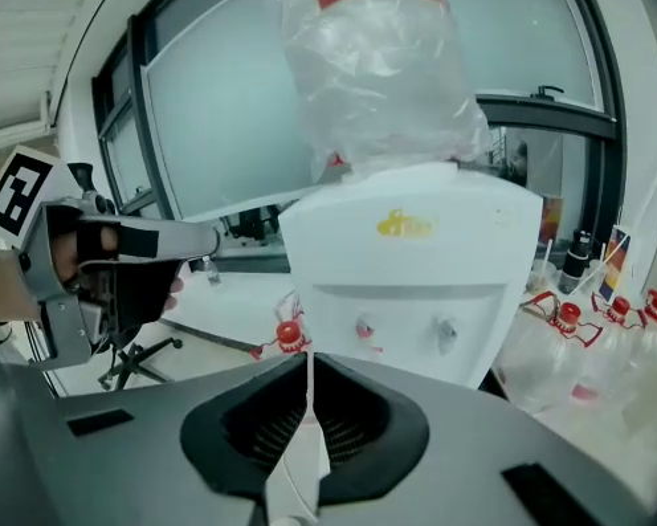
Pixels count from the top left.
Pixel (x=180, y=172) farther than the dispenser at (x=419, y=281) by?
1) 146.7 centimetres
2) 85.5 centimetres
Answer: 2) 85.5 centimetres
Pixel (x=278, y=141) farther than pixel (x=378, y=102) by?
1) 31.5 centimetres
2) 66.7 centimetres
Answer: 2) 66.7 centimetres
Pixel (x=146, y=126) farther than pixel (x=375, y=221) by?
1) 71.1 centimetres
2) 40.9 centimetres
3) 23.5 centimetres
Answer: 1) 71.1 centimetres
Pixel (x=439, y=296) farther than pixel (x=489, y=199) by?
1) 51.1 centimetres
2) 23.5 centimetres
3) 10.8 centimetres
Answer: 3) 10.8 centimetres
Based on this photo, what's the distance between the dispenser at (x=419, y=281) and pixel (x=378, y=102)?
1) 10.1 centimetres
2) 20.3 centimetres
Answer: 2) 20.3 centimetres
Judging from the image, how far is pixel (x=439, y=296) from pixel (x=375, y=221)?
1) 7.6 centimetres
2) 15.6 centimetres
Answer: 2) 15.6 centimetres
Give me the direct distance from pixel (x=489, y=199) to pixel (x=180, y=172).
1) 645.3 centimetres
2) 77.5 centimetres
3) 157.1 centimetres
4) 318.4 centimetres
Answer: 3) 157.1 centimetres
